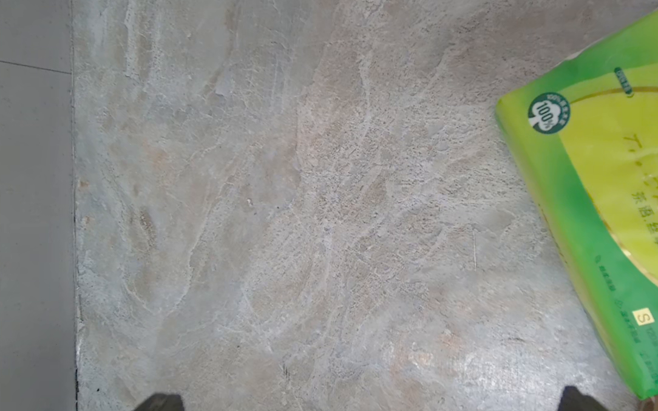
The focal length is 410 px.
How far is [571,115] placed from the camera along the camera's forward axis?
148 mm

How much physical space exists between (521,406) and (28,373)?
0.410 metres

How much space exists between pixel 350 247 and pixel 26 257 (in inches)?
11.60

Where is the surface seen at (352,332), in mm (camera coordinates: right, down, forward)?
(17, 77, 271)

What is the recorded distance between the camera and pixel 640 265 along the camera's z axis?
144 mm

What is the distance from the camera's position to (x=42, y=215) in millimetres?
385

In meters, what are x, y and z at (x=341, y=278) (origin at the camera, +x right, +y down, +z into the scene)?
(0.009, 0.044, 0.270)

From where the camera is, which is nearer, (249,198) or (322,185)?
(322,185)

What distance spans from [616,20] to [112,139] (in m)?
0.350

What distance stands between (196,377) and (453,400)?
0.191 meters

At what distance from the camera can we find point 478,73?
21.9 centimetres

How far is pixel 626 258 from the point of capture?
0.479 ft

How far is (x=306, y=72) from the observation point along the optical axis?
10.32 inches

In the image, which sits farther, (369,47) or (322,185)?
(322,185)

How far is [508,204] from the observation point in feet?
0.726

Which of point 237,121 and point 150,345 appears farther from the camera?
point 150,345

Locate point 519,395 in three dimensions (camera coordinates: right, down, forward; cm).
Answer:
(11.1, 10.3, 23.2)

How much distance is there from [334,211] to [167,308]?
157 millimetres

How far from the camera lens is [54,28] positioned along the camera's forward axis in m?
0.366

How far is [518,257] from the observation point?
22.3cm

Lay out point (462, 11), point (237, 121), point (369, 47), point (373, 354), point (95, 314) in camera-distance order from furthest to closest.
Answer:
point (95, 314) → point (237, 121) → point (373, 354) → point (369, 47) → point (462, 11)

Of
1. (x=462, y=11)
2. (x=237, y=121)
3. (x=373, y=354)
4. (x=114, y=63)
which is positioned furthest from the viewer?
(x=114, y=63)

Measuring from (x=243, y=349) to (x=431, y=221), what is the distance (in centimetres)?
16.4
